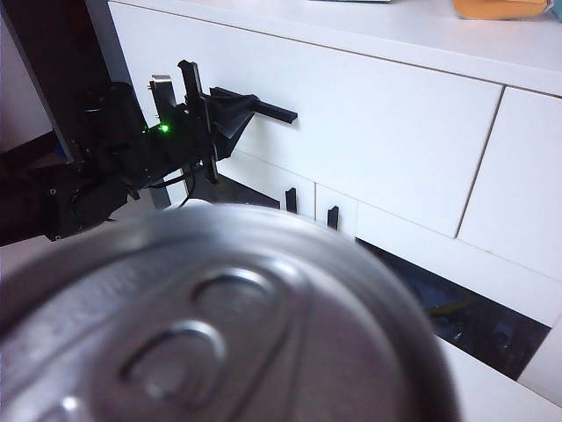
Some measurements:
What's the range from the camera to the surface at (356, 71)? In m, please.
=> approx. 0.433m
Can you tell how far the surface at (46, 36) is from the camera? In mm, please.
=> approx. 1662mm
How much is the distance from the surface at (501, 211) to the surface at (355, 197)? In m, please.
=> approx. 0.181m
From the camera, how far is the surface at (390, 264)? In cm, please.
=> approx. 57.6cm
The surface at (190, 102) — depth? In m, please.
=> approx. 0.470m
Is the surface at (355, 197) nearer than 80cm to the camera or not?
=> yes
